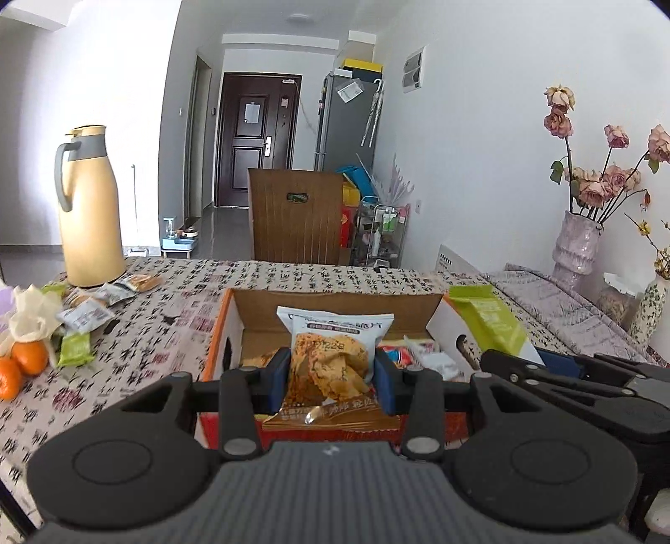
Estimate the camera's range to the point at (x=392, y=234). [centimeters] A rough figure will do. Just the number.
217
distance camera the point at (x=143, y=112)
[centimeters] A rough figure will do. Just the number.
202
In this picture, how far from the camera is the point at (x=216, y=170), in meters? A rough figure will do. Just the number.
4.32
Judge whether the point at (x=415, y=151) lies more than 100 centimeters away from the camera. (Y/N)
Y
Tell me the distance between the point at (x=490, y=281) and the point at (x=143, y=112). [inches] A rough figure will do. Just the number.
109
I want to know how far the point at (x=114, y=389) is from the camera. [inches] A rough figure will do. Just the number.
11
